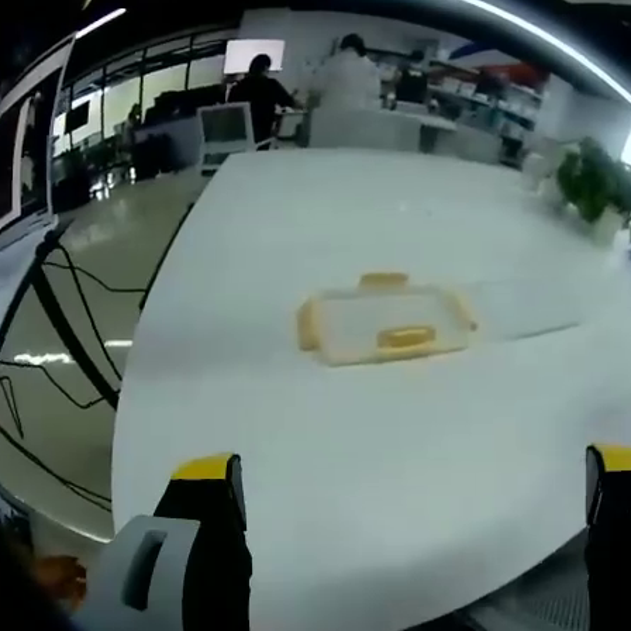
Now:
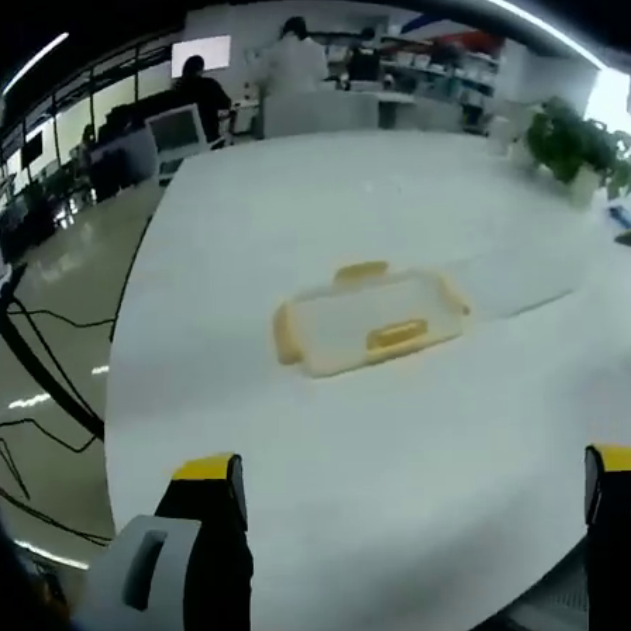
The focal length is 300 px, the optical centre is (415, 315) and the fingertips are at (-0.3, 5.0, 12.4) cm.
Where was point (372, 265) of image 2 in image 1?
[394, 275]
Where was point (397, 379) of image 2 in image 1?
[406, 380]
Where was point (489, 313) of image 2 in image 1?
[498, 333]
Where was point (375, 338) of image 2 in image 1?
[386, 338]
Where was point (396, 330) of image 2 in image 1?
[406, 333]
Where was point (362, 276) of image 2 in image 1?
[384, 284]
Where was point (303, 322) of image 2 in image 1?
[326, 317]
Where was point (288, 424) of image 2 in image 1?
[297, 403]
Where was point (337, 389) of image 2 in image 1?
[348, 380]
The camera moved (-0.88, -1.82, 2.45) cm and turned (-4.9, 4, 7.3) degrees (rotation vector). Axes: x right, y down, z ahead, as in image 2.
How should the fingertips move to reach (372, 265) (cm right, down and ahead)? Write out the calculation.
Same point in image 1: (394, 275)
Lens distortion: small
Corrected for the turn = (394, 275) rotated by (4.9, -4, -7.3) degrees = (366, 253)
Shift in y = 253 - 265 = -12 px
Pixels from centre = 253 - 315 = -62 px
Depth = (focal length * move down - pixels from centre * move ahead) / shift = (300 * (-1.82) - (-62) * 2.45) / (-12) = (-546 - (-151.9)) / (-12) = -394.1 / (-12) = 32.8 cm
Right of the camera ≈ -4.8 cm
Down from the camera ≈ -5.6 cm
From the fingertips = (right, down, depth) - fingertips = (-4.8, -5.6, 32.8) - (-0.3, 5.0, 12.4) = (-4.5, -10.6, 20.4) cm
Between the fingers? no
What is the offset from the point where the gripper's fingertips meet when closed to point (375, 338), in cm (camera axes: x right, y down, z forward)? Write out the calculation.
Same point in image 1: (386, 338)
Lens distortion: small
Corrected for the turn = (386, 338) rotated by (4.9, -4, -7.3) degrees = (366, 317)
Shift in y = 317 - 338 = -21 px
Pixels from centre = 317 - 315 = 2 px
Depth = (focal length * move down - pixels from centre * move ahead) / shift = (300 * (-1.82) - 2 * 2.45) / (-21) = (-546 - 4.9) / (-21) = -550.9 / (-21) = 26.2 cm
Right of the camera = (x - centre x) * depth / focal length = (375 - 415) * 26.2 / 300 = -3.5 cm
Down from the camera = (y - centre y) * depth / focal length = (338 - 315) * 26.2 / 300 = 2.0 cm
From the fingertips = (right, down, depth) - fingertips = (-3.5, 2.0, 26.2) - (-0.3, 5.0, 12.4) = (-3.2, -3.0, 13.8) cm
Between the fingers? no
